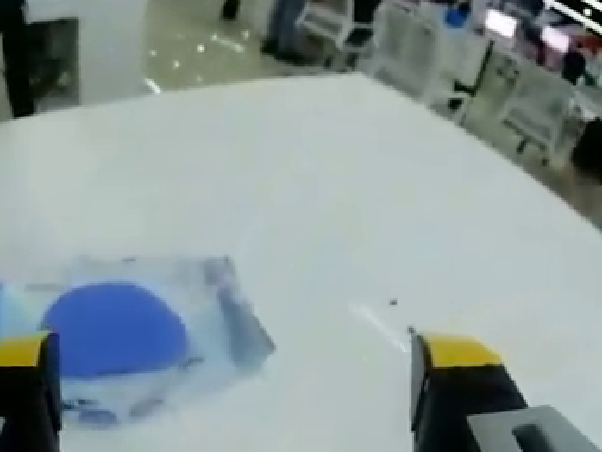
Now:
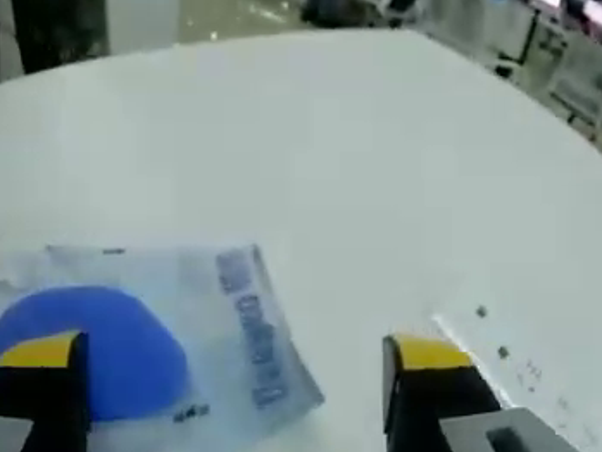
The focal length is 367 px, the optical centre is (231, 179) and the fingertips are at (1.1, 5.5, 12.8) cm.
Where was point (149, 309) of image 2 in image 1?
[158, 296]
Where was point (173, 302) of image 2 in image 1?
[173, 292]
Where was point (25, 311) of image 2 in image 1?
[69, 301]
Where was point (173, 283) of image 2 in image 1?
[172, 280]
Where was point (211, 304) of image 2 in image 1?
[199, 293]
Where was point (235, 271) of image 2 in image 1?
[215, 272]
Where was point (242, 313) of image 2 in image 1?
[220, 298]
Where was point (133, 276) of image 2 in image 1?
[143, 275]
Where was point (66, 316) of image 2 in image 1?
[96, 304]
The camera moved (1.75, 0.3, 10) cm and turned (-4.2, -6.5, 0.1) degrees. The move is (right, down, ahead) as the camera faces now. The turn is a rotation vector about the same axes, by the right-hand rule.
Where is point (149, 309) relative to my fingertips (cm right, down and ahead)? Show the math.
In image 1: (158, 296)
Lens distortion: small
With the camera's turn undone = (158, 296) rotated by (4.2, 6.5, -0.1) degrees = (202, 265)
Disparity in x = 202 - 149 = 53 px
Pixels from centre = 202 - 231 = -29 px
Depth = (focal length · move right - pixels from centre · move ahead) / disparity = (367 · 1.75 - (-29) · 10) / 53 = (642.25 - (-290)) / 53 = 932.25 / 53 = 17.6 cm
Right of the camera ≈ -4.2 cm
Down from the camera ≈ 6.6 cm
Offset = (right, down, depth) - fingertips = (-4.2, 6.6, 17.6) - (1.1, 5.5, 12.8) = (-5.3, 1.1, 4.8) cm
Between the fingers? no
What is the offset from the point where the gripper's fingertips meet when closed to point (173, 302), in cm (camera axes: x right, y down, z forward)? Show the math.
In image 1: (173, 292)
Lens distortion: small
With the camera's turn undone = (173, 292) rotated by (4.2, 6.5, -0.1) degrees = (216, 262)
Disparity in x = 216 - 173 = 43 px
Pixels from centre = 216 - 231 = -15 px
Depth = (focal length · move right - pixels from centre · move ahead) / disparity = (367 · 1.75 - (-15) · 10) / 43 = (642.25 - (-150)) / 43 = 792.25 / 43 = 18.4 cm
Right of the camera ≈ -3.0 cm
Down from the camera ≈ 6.5 cm
Offset = (right, down, depth) - fingertips = (-3.0, 6.5, 18.4) - (1.1, 5.5, 12.8) = (-4.1, 1.0, 5.6) cm
Between the fingers? no
